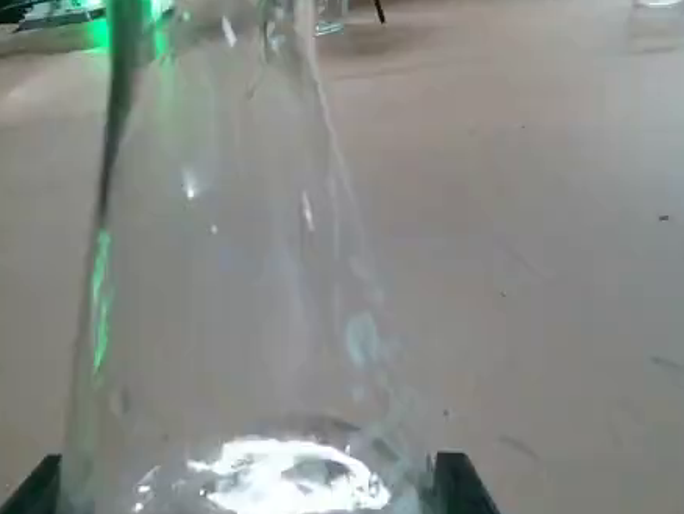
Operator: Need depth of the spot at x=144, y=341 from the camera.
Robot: Roughly 8.8 inches.
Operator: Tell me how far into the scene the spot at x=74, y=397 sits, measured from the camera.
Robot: Roughly 8.1 inches.
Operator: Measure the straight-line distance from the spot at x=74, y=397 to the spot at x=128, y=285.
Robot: Close to 2.5 inches.
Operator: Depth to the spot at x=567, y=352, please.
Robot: That's 7.7 inches.
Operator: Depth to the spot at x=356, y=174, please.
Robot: About 13.0 inches.
